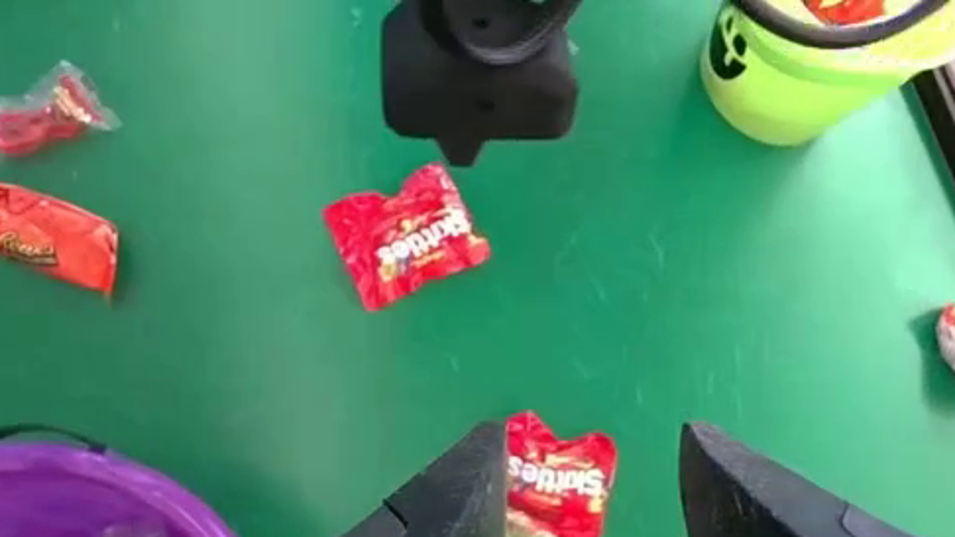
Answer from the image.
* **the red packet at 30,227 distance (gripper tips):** 0.359 m
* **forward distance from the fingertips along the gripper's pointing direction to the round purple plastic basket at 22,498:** 0.107 m
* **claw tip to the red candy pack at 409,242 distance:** 0.288 m
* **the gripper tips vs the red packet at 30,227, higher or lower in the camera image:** Lower
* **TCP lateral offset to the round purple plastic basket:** Left 0.208 m
